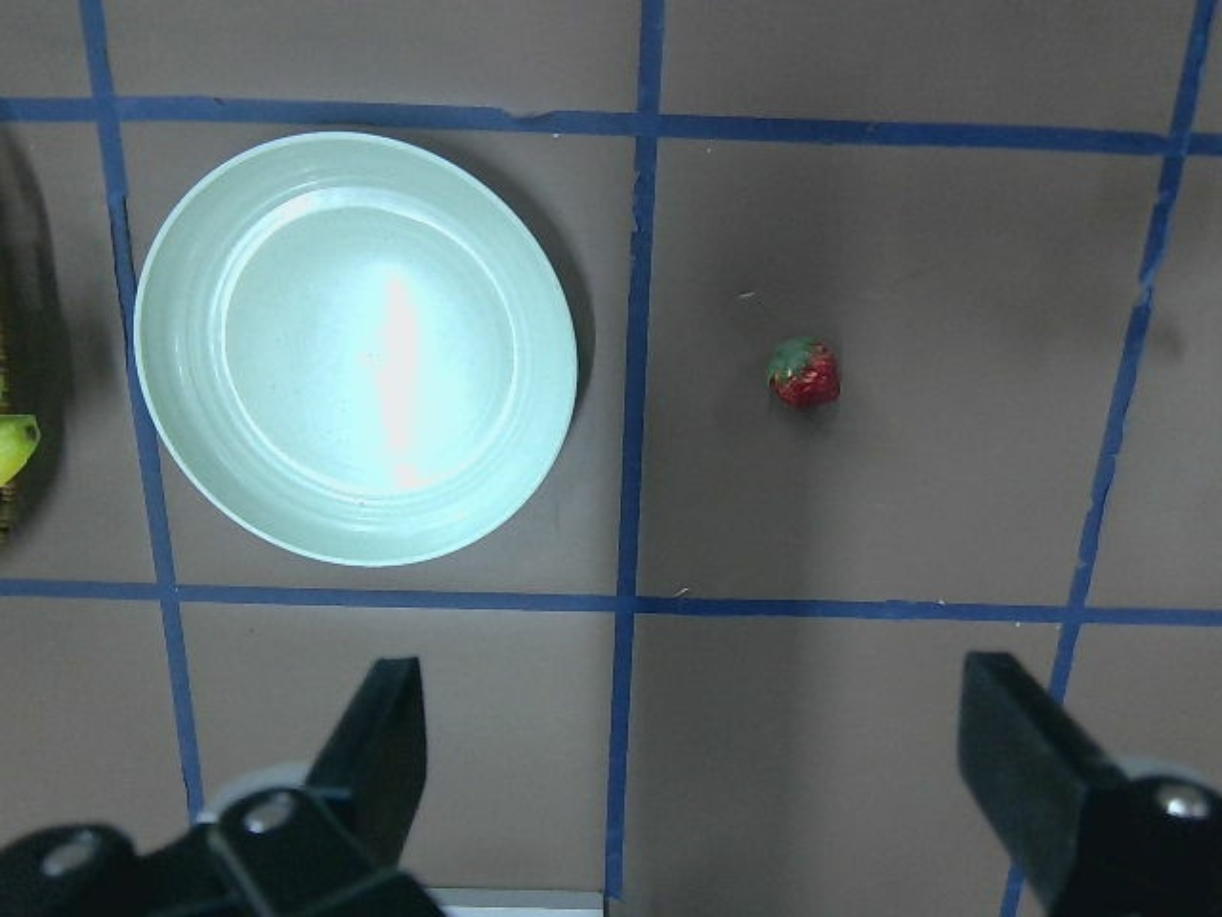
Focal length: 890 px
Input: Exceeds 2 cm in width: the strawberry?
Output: yes
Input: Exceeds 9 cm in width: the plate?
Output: yes
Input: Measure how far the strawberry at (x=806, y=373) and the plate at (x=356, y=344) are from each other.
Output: 21.1 cm
